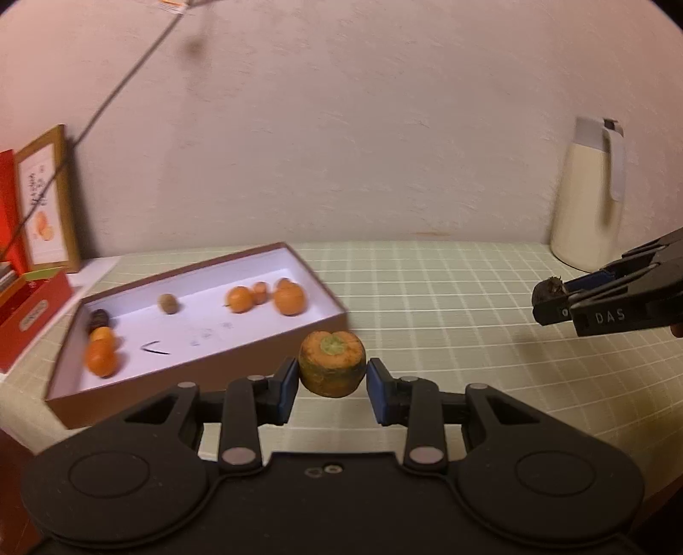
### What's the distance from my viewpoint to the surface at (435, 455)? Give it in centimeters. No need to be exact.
around 6 cm

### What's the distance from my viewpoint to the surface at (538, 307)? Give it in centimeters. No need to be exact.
around 22 cm

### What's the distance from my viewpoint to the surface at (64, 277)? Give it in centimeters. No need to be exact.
around 43 cm

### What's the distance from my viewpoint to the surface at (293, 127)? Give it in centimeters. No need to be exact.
around 48 cm

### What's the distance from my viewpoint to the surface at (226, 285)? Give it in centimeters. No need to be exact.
around 44 cm

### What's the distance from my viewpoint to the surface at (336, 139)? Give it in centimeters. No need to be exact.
around 49 cm

